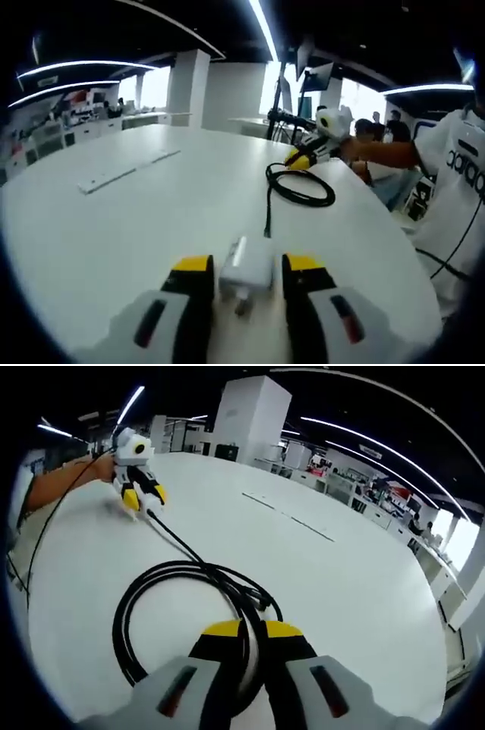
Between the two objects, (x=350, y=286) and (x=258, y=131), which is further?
(x=258, y=131)

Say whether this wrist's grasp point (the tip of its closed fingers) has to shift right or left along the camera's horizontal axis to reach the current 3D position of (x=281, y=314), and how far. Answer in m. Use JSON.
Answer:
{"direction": "right", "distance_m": 0.031}

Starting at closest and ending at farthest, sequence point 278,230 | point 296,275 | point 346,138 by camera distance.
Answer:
point 296,275 → point 278,230 → point 346,138

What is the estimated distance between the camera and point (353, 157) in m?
0.324

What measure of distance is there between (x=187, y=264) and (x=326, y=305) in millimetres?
81

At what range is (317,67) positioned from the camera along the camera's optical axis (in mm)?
1301

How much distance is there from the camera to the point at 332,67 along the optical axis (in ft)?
3.620

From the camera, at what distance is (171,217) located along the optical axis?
180mm

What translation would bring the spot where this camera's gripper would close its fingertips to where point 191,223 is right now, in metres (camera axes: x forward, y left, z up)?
(0.053, 0.061, -0.001)

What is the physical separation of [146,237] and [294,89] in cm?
458.5

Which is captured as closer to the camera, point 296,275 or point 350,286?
point 296,275

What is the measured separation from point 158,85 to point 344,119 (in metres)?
5.976

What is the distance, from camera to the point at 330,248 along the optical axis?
0.164m

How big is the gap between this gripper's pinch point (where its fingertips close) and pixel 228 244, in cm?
4.1

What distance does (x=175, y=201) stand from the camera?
8.32 inches

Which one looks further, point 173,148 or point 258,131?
point 258,131

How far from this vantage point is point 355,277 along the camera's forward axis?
0.393ft

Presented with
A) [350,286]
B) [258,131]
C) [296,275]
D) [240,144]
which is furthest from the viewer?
[258,131]

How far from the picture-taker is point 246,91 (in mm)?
4336

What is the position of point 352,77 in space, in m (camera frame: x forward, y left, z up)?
(3.146, -3.131, 3.053)

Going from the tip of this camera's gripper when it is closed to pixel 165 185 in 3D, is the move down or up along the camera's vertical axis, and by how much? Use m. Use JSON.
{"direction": "up", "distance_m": 0.043}

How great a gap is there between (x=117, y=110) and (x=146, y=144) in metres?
2.868

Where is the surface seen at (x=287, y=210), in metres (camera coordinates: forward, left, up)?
(0.233, -0.064, -0.044)

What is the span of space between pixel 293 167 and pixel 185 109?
4.276m

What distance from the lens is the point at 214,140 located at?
2.048 ft

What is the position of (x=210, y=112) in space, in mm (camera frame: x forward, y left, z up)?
(4824, 1150, 2240)

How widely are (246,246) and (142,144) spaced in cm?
53.6
